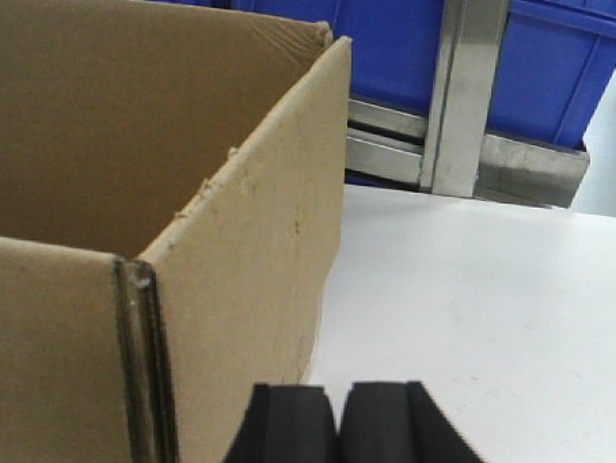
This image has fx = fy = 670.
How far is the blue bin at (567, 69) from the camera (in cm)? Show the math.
Physical span ~ 15.9 cm
Edges: (553, 141), (579, 10)
Span in pixels = sqrt((579 - 553)**2 + (141 - 10)**2) = 134 px
Depth = focal length * physical span / span in pixels = 670 * 15.9 / 134 = 79.5 cm
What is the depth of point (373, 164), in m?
0.81
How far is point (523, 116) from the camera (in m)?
0.83
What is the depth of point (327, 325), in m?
0.58
